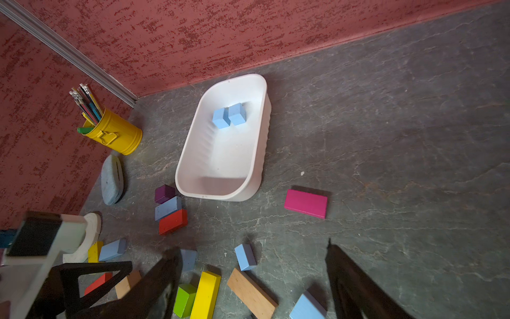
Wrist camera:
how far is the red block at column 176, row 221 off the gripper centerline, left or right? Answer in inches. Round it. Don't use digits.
Left six inches
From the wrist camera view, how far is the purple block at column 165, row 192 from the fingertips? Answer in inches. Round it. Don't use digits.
Fourteen inches
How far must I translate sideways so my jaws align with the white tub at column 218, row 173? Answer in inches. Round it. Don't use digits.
Left three inches
